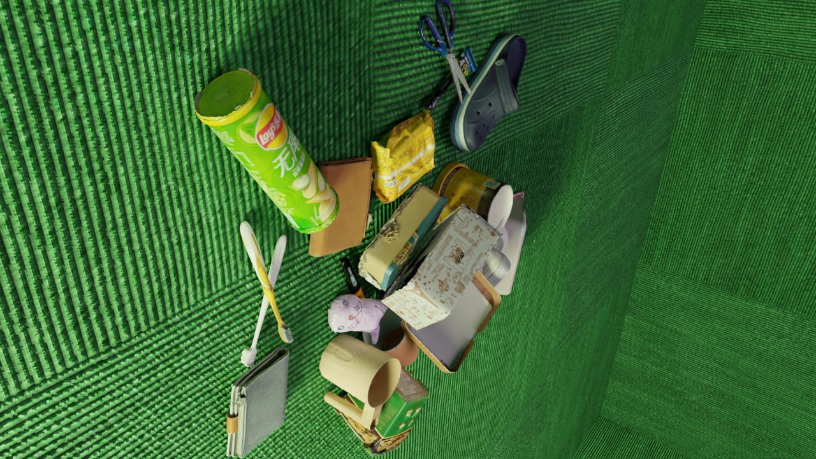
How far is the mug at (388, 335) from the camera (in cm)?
102.6
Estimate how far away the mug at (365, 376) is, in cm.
93.1
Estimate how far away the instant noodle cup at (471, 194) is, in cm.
105.4
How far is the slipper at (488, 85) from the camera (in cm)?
103.4
